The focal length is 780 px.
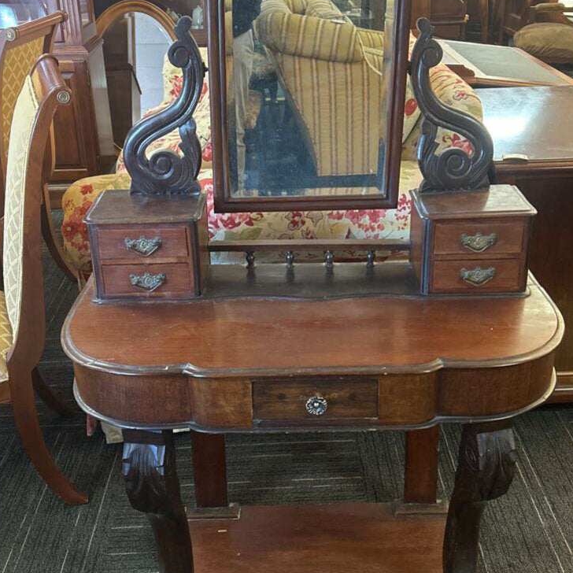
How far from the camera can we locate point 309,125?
1.33 m

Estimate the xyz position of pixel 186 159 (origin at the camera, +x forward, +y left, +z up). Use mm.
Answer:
(1347, 171, 219)

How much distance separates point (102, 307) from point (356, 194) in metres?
0.48

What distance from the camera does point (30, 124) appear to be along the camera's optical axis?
1.61 metres

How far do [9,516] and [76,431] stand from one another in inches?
13.7

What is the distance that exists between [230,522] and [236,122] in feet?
2.96

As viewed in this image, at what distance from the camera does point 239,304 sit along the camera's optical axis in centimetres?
133

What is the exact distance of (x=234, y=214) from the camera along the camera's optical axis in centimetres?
187

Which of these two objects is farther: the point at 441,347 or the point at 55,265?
the point at 55,265

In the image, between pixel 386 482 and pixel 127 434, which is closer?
pixel 127 434

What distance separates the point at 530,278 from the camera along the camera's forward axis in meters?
1.39

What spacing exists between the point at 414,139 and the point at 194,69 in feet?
2.70

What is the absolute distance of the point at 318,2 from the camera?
124 centimetres

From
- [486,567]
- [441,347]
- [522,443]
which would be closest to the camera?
[441,347]

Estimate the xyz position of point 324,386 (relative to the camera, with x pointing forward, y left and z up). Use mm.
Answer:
(1172, -58, -149)

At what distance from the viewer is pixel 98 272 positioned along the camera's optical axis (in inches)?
51.8

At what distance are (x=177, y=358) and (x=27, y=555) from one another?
0.89 m

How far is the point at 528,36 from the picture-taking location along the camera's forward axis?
5.55 metres

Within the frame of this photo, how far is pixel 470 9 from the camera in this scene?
692 centimetres

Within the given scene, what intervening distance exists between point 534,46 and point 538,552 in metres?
4.63

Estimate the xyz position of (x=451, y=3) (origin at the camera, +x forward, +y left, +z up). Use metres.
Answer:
(5.37, -1.15, 1.98)

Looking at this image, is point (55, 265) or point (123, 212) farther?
point (55, 265)

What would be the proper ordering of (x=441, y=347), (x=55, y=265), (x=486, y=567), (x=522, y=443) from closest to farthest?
(x=441, y=347), (x=486, y=567), (x=522, y=443), (x=55, y=265)
